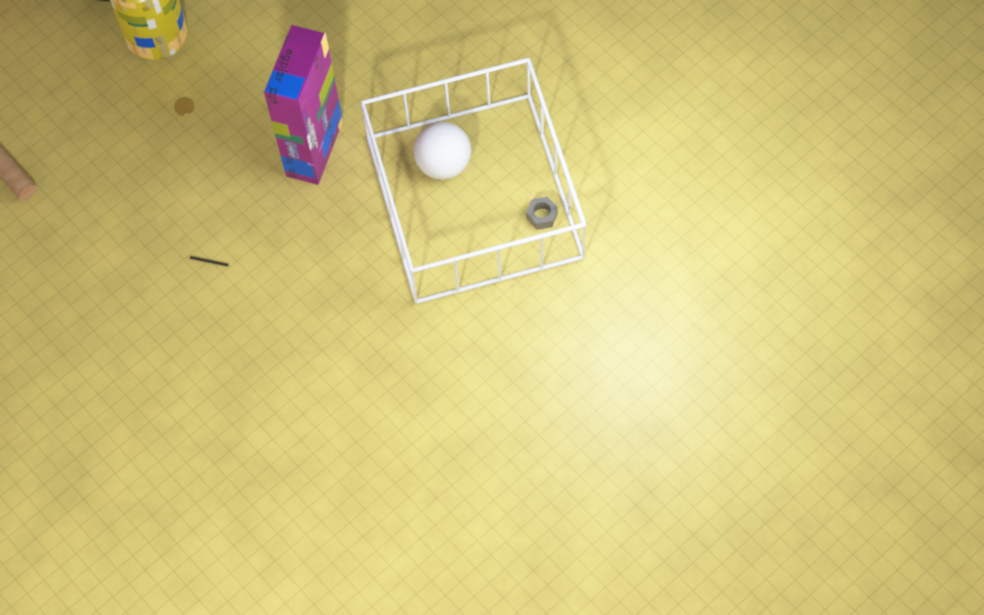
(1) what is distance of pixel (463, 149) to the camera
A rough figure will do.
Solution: 2.3 metres
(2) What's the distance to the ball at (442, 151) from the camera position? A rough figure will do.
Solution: 2.2 metres
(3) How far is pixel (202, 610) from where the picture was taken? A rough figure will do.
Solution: 2.1 metres
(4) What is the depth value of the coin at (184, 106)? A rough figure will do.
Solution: 2.4 metres
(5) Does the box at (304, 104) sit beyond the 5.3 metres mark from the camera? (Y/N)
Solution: N
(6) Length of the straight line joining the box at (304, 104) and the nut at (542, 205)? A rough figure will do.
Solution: 0.3 metres
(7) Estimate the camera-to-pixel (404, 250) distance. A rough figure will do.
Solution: 2.2 metres
